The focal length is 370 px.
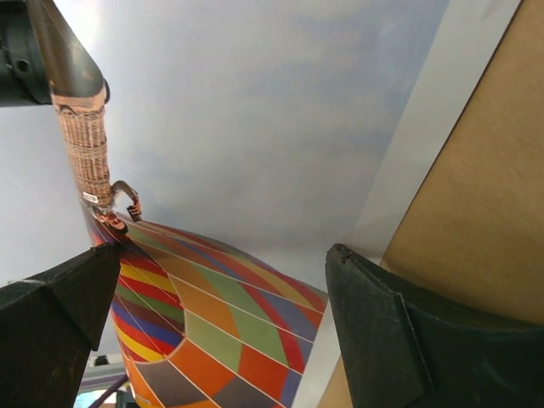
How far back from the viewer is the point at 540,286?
0.096 meters

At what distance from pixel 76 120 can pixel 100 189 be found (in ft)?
0.092

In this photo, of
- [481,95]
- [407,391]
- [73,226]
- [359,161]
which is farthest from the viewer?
[73,226]

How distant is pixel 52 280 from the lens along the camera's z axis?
0.093 meters

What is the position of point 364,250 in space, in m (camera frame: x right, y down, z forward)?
(0.037, 0.019, 0.154)

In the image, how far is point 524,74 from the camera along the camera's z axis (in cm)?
9.6

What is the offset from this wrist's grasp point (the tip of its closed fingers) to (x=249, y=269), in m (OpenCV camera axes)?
(0.011, 0.010, 0.019)

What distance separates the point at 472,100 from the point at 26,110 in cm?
42.8

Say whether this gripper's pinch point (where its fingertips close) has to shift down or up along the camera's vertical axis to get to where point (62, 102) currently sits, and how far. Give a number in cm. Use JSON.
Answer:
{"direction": "up", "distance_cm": 5.1}

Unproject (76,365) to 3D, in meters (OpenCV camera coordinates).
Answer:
(-0.059, 0.048, 0.104)

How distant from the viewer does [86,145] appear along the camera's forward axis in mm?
118

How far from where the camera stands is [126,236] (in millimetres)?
149

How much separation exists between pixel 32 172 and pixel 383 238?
428 mm

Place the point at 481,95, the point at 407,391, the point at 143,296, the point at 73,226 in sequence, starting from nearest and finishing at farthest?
the point at 407,391
the point at 481,95
the point at 143,296
the point at 73,226

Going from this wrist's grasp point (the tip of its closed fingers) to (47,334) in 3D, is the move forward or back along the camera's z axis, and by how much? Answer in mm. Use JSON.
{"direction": "back", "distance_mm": 60}

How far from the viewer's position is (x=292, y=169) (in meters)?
0.148

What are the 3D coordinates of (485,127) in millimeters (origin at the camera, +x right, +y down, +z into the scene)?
(59, -21, 107)

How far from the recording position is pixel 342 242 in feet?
0.514

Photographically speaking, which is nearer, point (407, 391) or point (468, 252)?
point (407, 391)

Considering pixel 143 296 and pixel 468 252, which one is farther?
pixel 143 296

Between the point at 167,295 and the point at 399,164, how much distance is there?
11.5 centimetres

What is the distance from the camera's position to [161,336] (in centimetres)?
18.3

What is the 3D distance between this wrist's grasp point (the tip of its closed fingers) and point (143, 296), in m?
0.050

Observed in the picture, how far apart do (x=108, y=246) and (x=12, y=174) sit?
373mm

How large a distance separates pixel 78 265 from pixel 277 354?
0.116 meters

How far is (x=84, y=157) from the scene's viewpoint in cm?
12.1

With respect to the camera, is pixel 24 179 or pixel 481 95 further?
pixel 24 179
